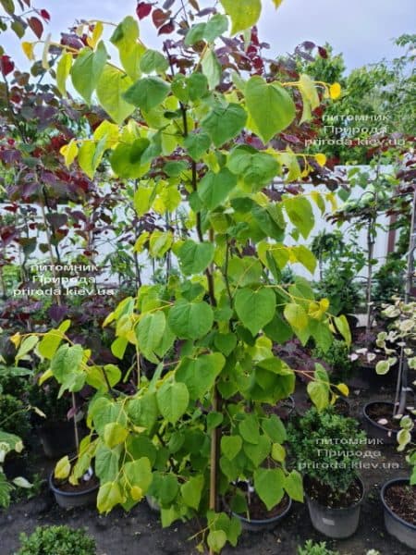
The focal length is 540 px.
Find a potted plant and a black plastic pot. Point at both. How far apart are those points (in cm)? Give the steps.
Potted plant: pixel (329, 469), depth ≈ 225.7 cm
Black plastic pot: pixel (262, 522), depth ≈ 230.8 cm
Offset in the image plane ≈ 36.9 cm
Depth offset = 230.8 − 225.7 = 5.1 cm
Straight-line distance = √(offset in the image plane² + depth offset²) = √(36.9² + 5.1²) = 37.3 cm
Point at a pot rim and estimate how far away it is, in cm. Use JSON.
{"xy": [263, 520], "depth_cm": 231.7}
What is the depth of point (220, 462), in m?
1.526
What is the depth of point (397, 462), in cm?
279.4
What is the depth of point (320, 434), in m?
2.313
